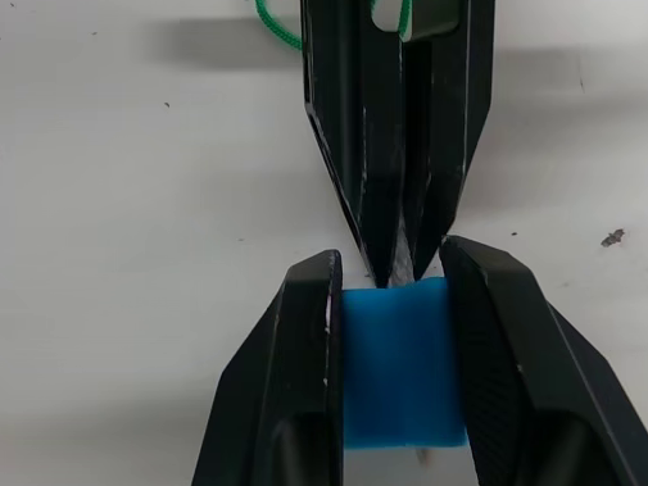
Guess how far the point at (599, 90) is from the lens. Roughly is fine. 13 cm.
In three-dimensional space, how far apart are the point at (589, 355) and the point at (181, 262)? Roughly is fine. 8 cm.
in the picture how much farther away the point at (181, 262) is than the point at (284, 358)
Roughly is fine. 5 cm.
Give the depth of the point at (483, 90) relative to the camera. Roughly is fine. 9 cm.
